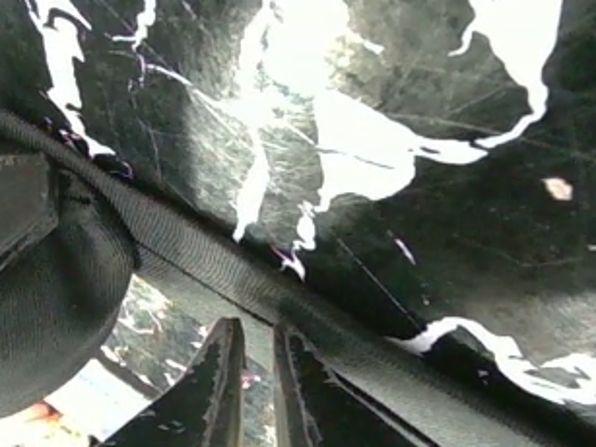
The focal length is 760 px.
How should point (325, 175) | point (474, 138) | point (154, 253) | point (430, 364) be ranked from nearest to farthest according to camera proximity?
point (474, 138)
point (325, 175)
point (430, 364)
point (154, 253)

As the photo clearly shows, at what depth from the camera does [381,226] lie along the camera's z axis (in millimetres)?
97

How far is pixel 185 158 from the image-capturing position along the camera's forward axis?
4.53 inches

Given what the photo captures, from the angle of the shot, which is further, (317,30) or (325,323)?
(325,323)

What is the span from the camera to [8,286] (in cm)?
13.7

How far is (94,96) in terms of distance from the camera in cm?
11.6

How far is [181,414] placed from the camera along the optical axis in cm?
9.5

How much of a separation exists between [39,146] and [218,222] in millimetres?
39

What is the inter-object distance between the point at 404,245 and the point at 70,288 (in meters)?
0.076

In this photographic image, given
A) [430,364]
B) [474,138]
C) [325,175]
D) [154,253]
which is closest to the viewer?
[474,138]

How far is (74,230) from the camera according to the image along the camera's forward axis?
0.146 meters

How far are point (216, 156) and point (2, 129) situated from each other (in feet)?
0.172

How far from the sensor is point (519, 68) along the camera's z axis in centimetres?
6.3

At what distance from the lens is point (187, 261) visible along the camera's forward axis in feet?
0.474

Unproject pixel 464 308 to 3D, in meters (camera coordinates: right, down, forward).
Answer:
(0.022, 0.011, 0.102)

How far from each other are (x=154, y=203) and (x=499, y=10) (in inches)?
3.36

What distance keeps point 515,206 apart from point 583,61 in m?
0.022

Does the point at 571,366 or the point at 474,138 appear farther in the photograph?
the point at 571,366

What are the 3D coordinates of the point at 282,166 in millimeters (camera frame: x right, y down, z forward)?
(-2, -7, 100)

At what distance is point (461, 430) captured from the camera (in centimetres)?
12.5

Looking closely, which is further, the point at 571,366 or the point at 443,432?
the point at 443,432

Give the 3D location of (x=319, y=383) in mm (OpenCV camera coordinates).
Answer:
(3, 23, 108)
